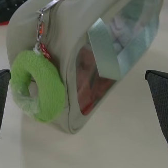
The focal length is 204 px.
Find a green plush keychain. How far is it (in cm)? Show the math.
Location: (39, 84)
Edge pixels: (22, 51), (50, 120)
Size in the image = √((50 − 22)² + (120 − 51)²) = 74 px
Physical size ≈ 6.8 cm
Depth = focal length × physical size ÷ size in the image = 204 × 6.8 ÷ 74 = 18.7 cm
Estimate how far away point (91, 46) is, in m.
0.192
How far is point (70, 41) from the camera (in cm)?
17.2
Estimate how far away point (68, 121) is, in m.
0.222
